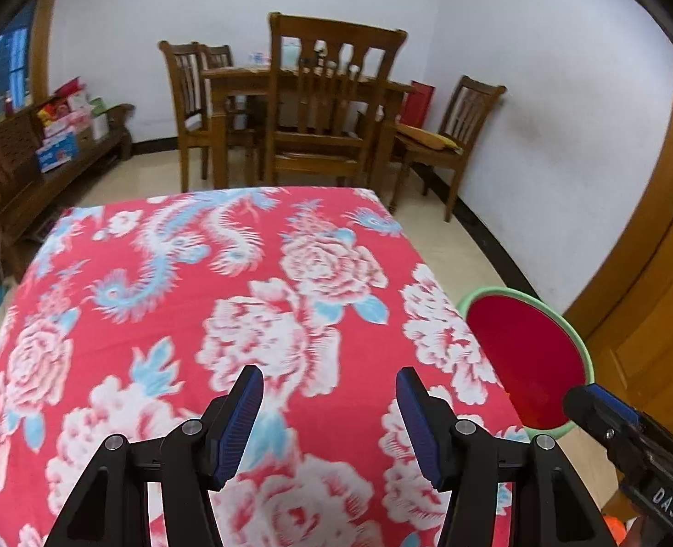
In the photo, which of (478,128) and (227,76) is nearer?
(227,76)

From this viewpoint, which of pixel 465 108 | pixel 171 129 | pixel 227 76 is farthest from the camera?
pixel 171 129

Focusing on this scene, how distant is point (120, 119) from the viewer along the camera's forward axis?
1636 mm

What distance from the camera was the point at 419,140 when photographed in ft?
4.555

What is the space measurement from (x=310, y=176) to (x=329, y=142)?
2.970ft

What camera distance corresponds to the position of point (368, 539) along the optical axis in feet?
0.401

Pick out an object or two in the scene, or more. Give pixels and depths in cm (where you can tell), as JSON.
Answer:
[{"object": "cloth", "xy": [247, 306], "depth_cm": 25.6}, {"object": "wooden door", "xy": [660, 306]}, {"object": "wooden dining table", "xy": [239, 82], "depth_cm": 85.0}, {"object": "bin", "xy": [499, 293], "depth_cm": 38.9}]

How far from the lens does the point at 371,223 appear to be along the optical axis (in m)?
0.406

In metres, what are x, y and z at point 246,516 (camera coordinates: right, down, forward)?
(-0.057, 0.153, 0.123)

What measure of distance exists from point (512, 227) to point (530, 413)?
1153 mm

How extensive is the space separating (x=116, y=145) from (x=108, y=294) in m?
2.602

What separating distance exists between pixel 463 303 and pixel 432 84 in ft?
7.421

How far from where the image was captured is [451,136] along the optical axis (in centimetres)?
151.2

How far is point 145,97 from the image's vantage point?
166.4cm

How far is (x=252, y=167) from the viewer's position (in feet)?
4.336

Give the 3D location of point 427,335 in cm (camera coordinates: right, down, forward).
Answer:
(8.9, 6.0, 26.4)

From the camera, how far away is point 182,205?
1.227ft

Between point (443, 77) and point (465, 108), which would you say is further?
point (443, 77)
